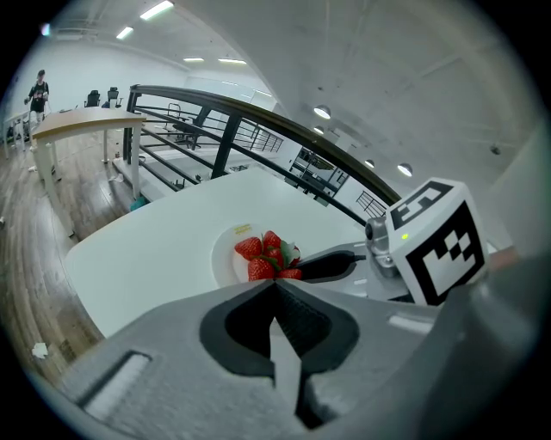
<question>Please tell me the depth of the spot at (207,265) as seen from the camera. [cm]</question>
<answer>Approximately 15 cm.</answer>
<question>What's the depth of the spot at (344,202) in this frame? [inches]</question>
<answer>The spot at (344,202) sits about 296 in away.</answer>
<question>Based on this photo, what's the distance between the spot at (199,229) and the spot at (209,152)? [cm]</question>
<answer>Straight line: 298 cm.</answer>
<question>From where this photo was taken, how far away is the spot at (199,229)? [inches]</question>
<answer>About 7 in.</answer>
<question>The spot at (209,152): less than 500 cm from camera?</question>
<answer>Yes.</answer>
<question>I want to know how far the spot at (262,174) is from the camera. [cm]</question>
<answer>Around 50 cm.</answer>
